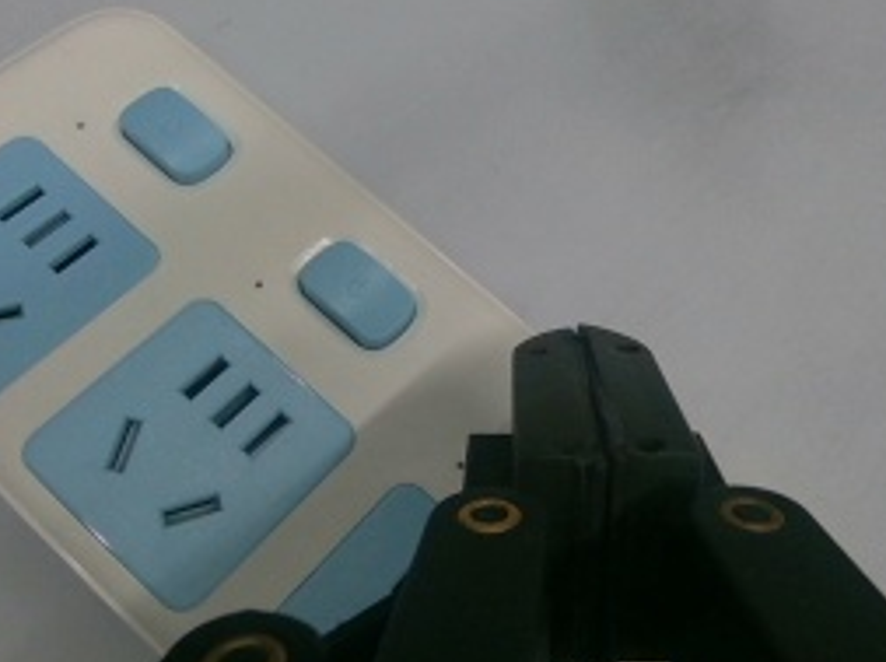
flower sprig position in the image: Flower sprig not visible.
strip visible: Yes.
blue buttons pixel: column 358, row 292
